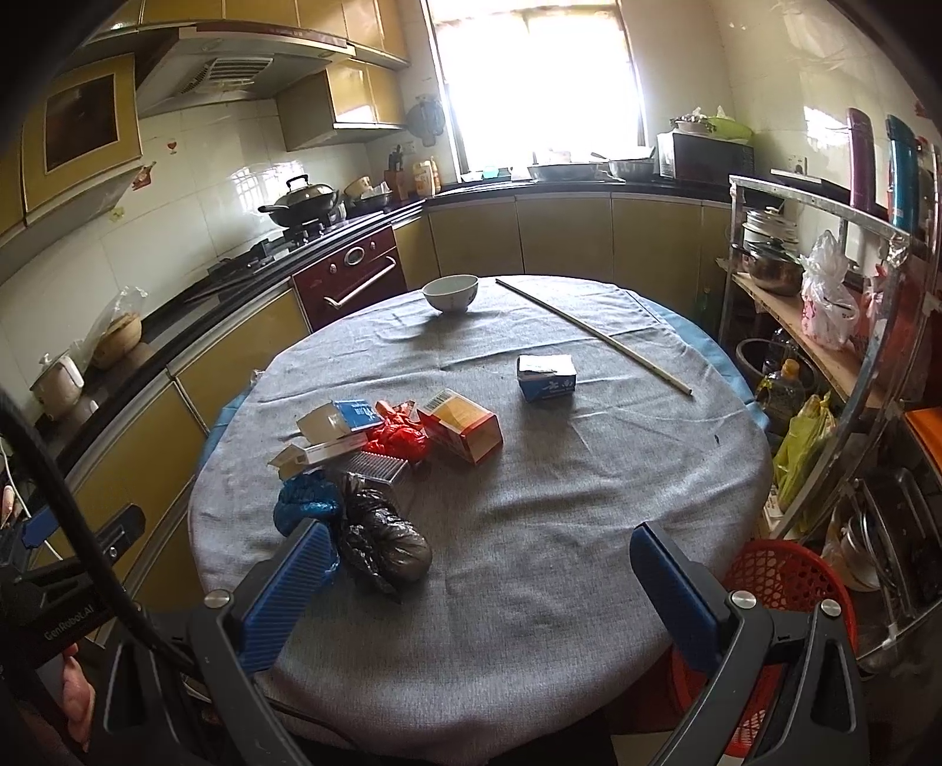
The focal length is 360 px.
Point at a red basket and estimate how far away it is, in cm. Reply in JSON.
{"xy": [763, 565], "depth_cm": 29.1}
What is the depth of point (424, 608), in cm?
26.8
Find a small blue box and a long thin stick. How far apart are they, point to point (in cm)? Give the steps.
Small blue box: at (541, 376), depth ~ 42.4 cm
Long thin stick: at (646, 363), depth ~ 47.7 cm
Offset across the image ~ 16.9 cm
Depth offset = 47.7 - 42.4 = 5.3 cm
Total distance = sqrt(offset across the image**2 + depth offset**2) = sqrt(16.9**2 + 5.3**2) = 17.7 cm
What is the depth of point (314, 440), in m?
0.354
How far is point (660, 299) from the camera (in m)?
1.478
